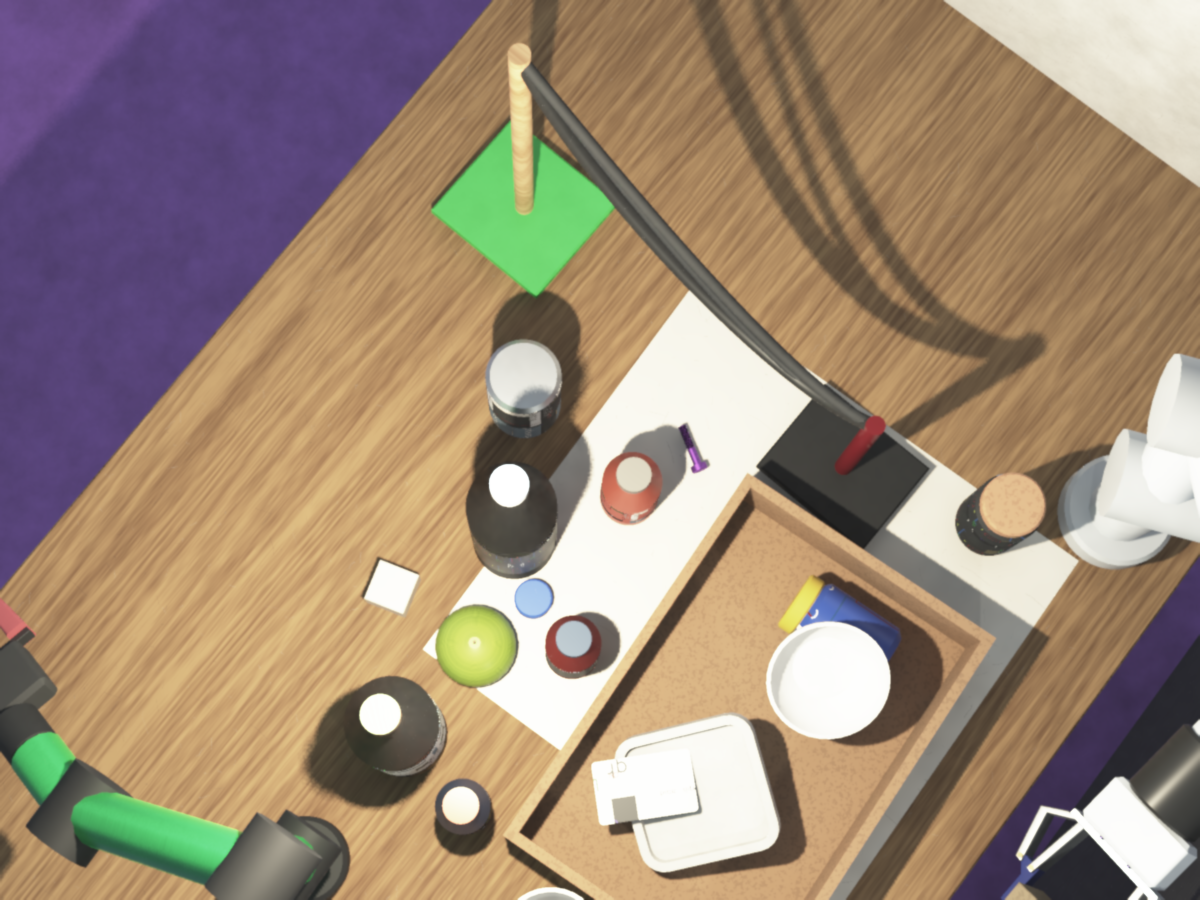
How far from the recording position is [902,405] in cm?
200.9

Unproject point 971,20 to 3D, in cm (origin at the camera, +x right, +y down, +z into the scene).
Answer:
(35.4, -41.0, 207.8)

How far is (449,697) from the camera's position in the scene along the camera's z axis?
6.402 feet

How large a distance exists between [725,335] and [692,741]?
15.05 inches

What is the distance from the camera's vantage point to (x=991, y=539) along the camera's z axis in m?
1.899

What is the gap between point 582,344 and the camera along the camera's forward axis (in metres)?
2.012

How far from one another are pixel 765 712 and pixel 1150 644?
1131 millimetres

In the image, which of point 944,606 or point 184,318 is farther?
point 184,318

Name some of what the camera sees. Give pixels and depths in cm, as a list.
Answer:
- can [523, 388]: 187.9 cm

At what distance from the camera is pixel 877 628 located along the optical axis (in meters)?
1.912

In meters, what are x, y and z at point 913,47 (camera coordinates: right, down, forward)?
(0.298, -0.383, 2.072)

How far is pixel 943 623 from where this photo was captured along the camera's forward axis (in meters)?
1.928

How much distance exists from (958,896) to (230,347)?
4.445ft

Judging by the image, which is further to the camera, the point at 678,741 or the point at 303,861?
the point at 678,741

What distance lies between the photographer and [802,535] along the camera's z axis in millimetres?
1964

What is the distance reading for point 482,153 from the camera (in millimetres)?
2027

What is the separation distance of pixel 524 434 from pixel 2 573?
3.900 feet

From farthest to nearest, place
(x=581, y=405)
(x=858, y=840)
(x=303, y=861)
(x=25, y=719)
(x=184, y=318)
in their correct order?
(x=184, y=318)
(x=581, y=405)
(x=858, y=840)
(x=25, y=719)
(x=303, y=861)
